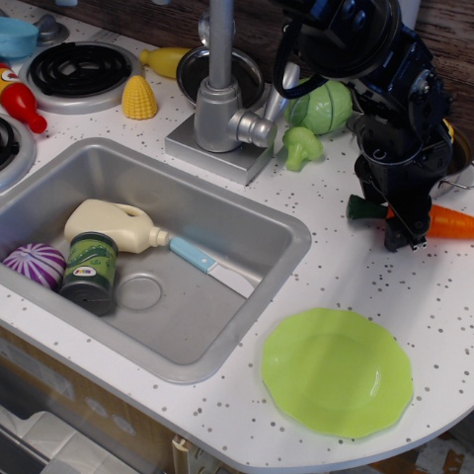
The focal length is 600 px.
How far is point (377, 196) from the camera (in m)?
0.506
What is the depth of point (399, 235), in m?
0.441
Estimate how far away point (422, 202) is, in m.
0.427
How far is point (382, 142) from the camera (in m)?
0.395
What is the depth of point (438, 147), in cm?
40.0
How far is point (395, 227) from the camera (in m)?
0.439
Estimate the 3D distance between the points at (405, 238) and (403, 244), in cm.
2.9
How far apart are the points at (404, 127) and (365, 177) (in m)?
0.111
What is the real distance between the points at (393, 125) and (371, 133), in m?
0.026
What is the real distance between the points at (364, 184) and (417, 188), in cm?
5.9
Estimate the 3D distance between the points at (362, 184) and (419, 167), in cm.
7.9
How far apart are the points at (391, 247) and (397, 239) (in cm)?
2.0
